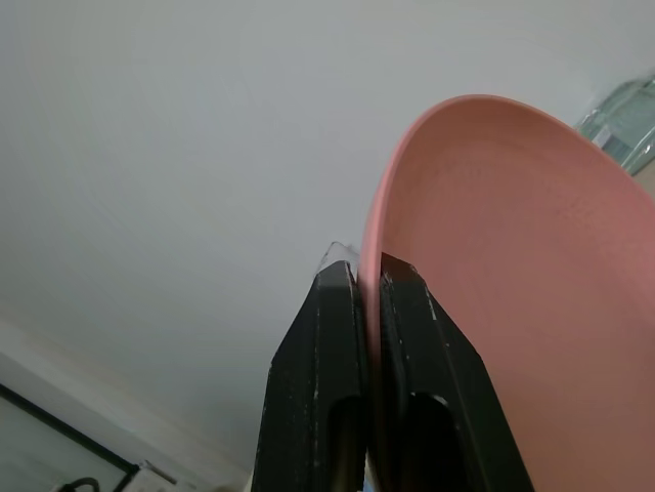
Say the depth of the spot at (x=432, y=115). I'd say 122 millimeters.
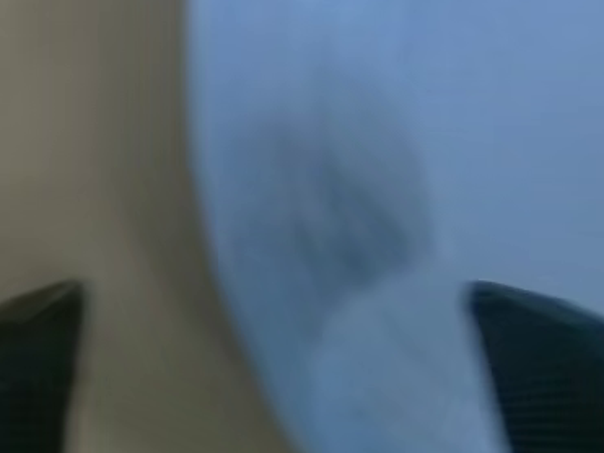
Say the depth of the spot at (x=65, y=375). I'd say 78 millimeters.
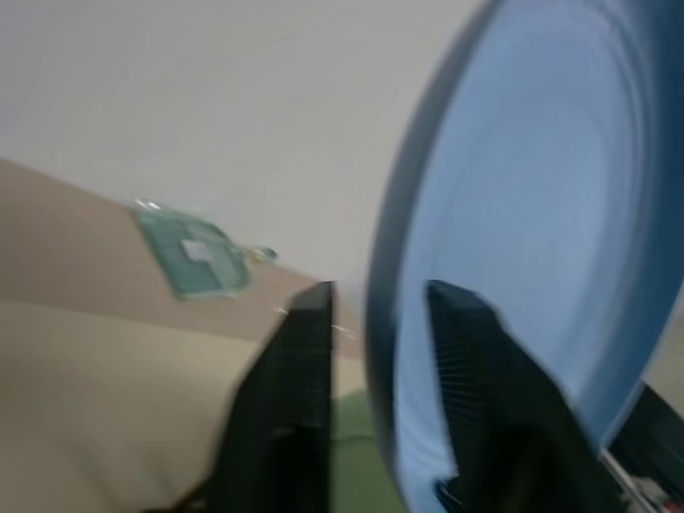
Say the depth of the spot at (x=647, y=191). I'd say 182 millimeters.
